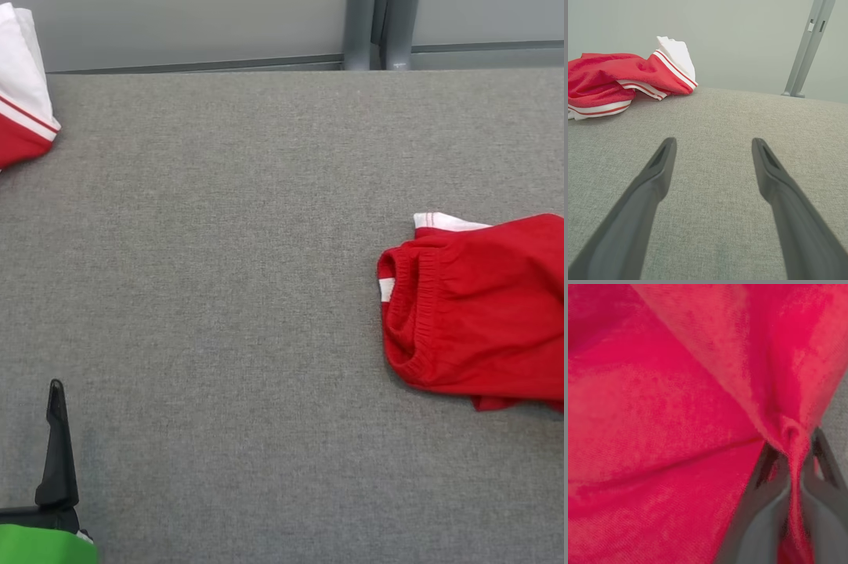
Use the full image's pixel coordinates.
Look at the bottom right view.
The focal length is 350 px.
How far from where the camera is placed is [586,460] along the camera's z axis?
14.2 cm

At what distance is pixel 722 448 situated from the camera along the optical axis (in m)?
0.128

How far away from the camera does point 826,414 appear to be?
0.118 m

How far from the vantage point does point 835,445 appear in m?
0.115

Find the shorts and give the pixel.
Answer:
(623,378)

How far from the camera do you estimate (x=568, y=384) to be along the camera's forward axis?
164mm
